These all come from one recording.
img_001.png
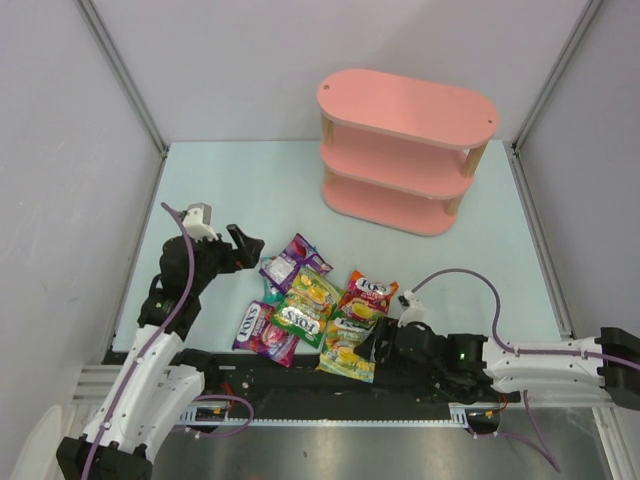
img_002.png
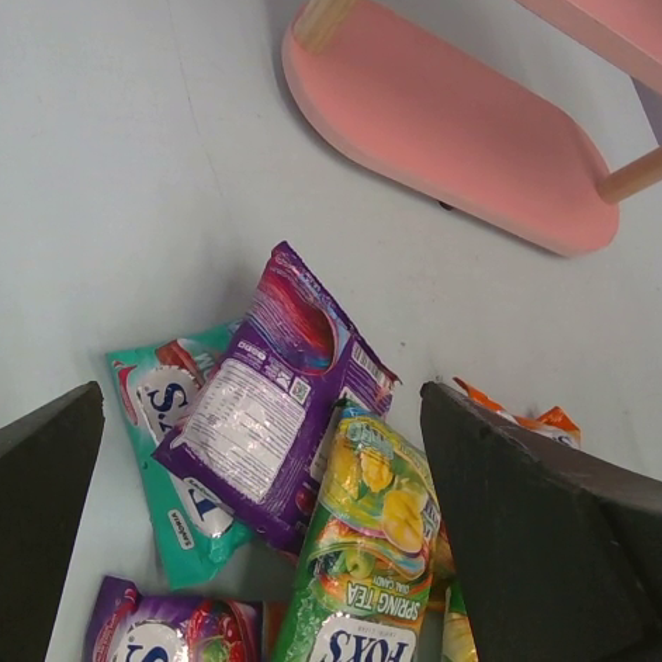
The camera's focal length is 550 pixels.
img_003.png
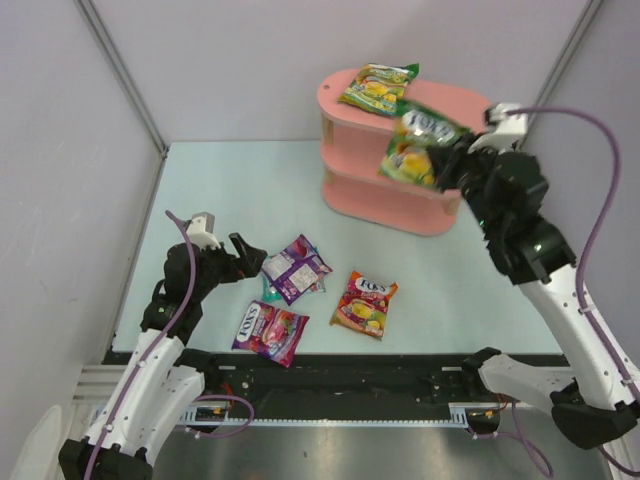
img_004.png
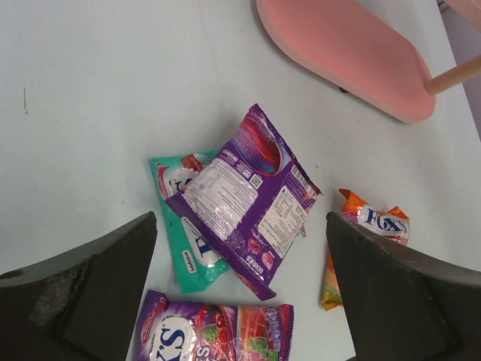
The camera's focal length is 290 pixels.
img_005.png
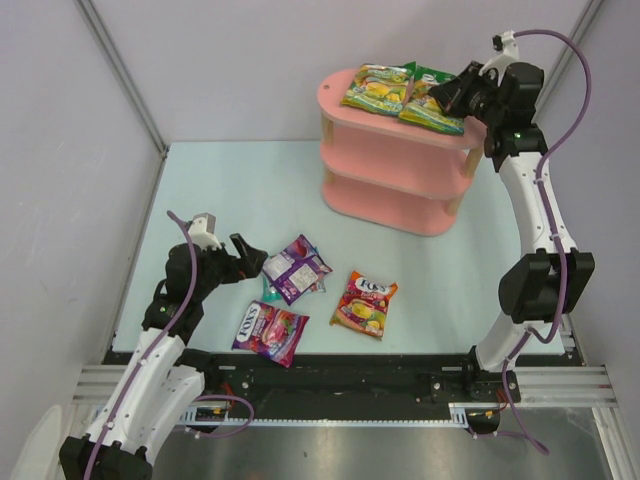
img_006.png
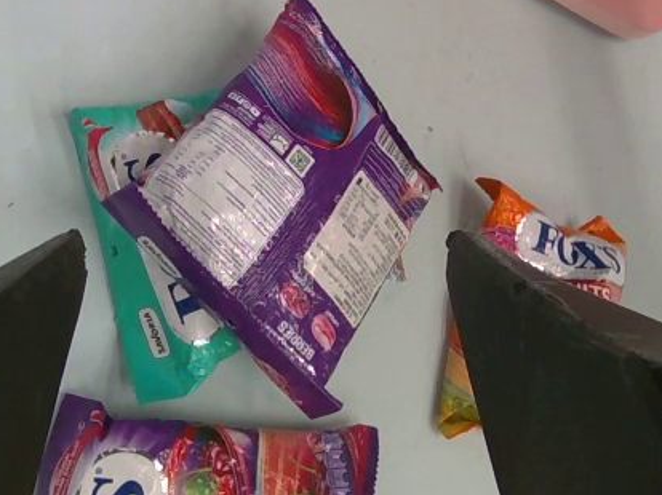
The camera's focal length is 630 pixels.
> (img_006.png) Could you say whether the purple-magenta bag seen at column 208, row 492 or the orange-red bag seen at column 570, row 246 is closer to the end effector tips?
the purple-magenta bag
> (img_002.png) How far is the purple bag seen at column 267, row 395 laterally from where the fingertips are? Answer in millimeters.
4 mm right
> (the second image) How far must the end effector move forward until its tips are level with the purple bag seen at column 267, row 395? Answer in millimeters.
78 mm
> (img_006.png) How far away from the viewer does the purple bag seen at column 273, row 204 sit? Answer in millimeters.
269 mm
